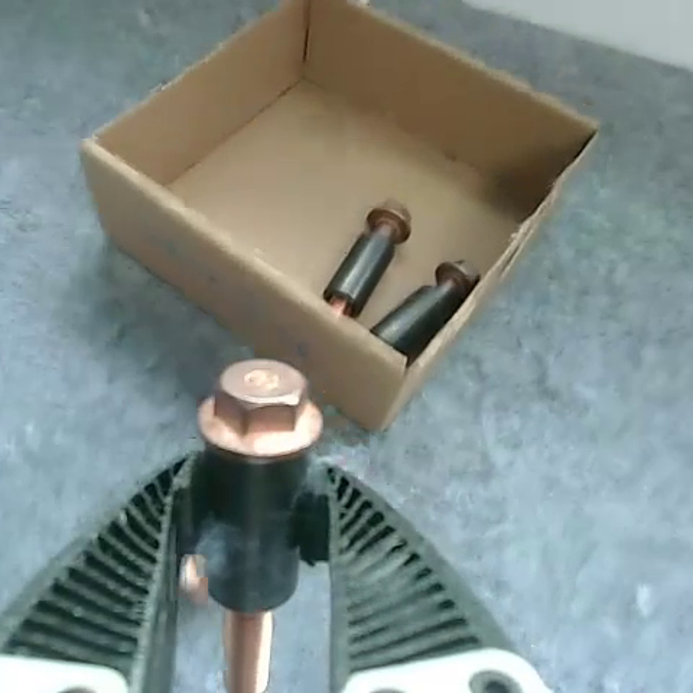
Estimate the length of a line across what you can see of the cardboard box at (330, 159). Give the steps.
Actual size ≈ 16.2 cm
Edges: (213, 315), (423, 38)
Apparent size = sqrt((423 - 213)^2 + (315 - 38)^2) = 348 px
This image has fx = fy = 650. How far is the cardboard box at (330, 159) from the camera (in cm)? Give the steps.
Depth = focal length * actual size / apparent size = 650 * 16.2 / 348 = 30.3 cm
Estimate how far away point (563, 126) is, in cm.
28.2
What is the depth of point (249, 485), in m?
0.11
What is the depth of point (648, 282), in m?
0.30
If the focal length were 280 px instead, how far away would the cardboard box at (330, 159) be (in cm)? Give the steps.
Depth = focal length * actual size / apparent size = 280 * 16.2 / 348 = 13.0 cm
